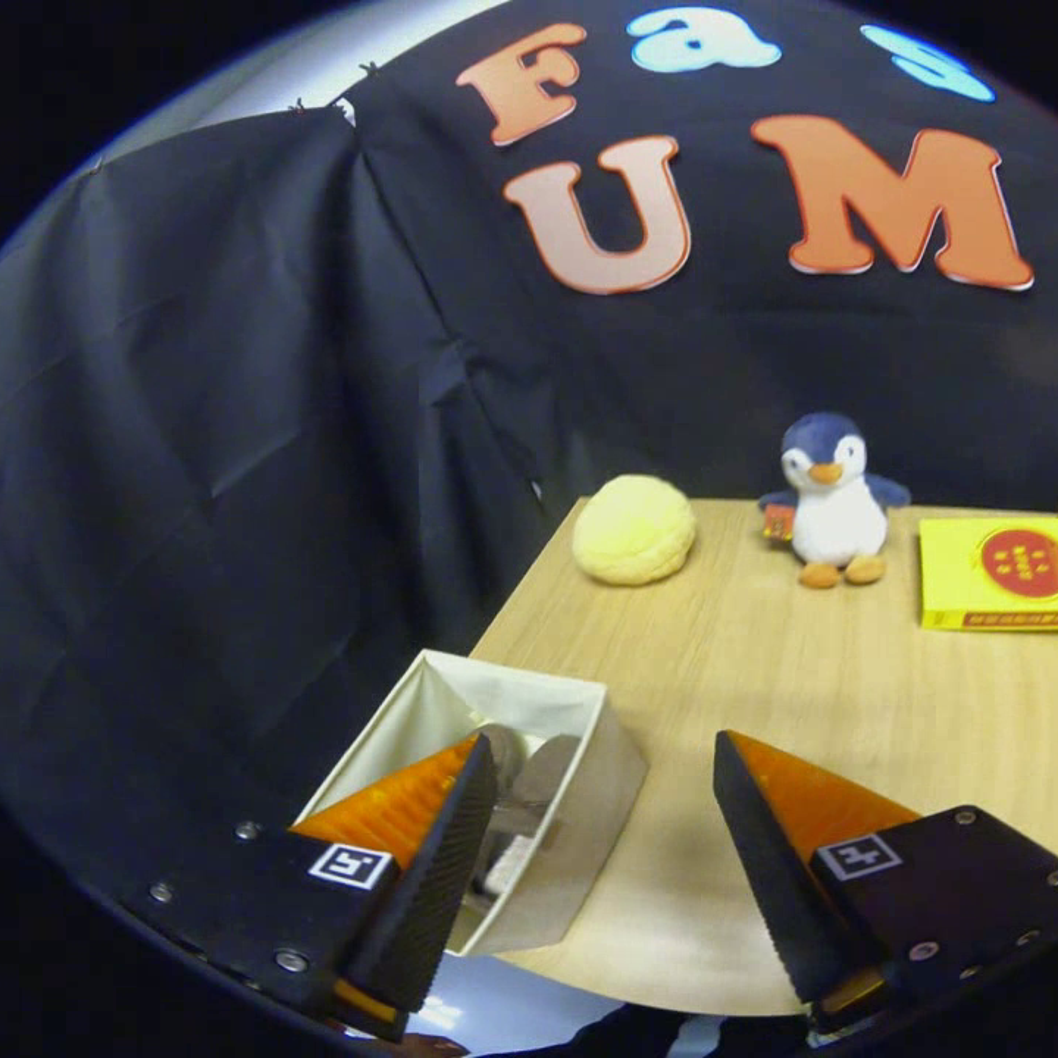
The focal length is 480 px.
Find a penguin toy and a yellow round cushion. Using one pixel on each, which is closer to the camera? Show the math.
Penguin toy: pixel (830, 503), depth: about 51.5 cm
Yellow round cushion: pixel (634, 529), depth: about 59.5 cm
Comparison: 51.5 < 59.5
Closer: penguin toy
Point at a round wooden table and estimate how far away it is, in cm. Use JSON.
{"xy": [892, 706], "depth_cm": 39.0}
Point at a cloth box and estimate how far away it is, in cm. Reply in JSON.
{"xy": [584, 794], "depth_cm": 28.9}
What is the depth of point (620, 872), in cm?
33.6
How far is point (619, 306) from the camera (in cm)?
71.5
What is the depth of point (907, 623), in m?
0.460
